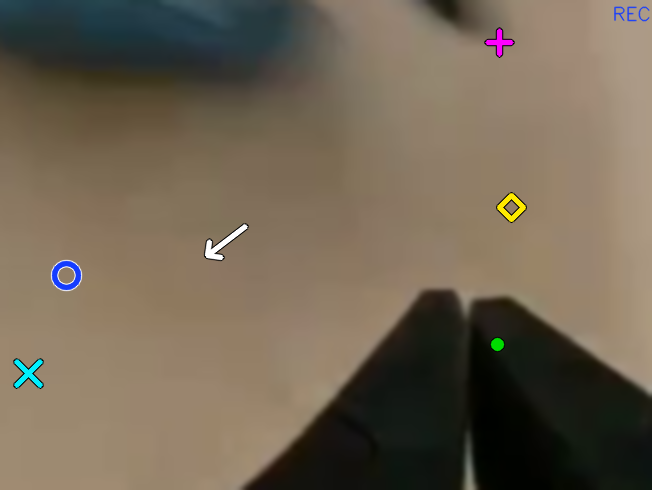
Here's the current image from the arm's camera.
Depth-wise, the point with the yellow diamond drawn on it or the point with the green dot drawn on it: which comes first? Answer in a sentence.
The point with the green dot drawn on it is nearer.
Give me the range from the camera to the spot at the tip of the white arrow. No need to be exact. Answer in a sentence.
Its depth is about 26 centimetres.
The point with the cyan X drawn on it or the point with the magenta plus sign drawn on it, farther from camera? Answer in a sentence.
The point with the magenta plus sign drawn on it is more distant.
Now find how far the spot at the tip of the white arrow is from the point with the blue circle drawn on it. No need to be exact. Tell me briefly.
Close to 4 centimetres.
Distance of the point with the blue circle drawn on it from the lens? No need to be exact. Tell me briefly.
25 centimetres or so.
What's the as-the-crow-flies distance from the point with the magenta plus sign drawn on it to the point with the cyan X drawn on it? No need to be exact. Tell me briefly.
Close to 18 centimetres.
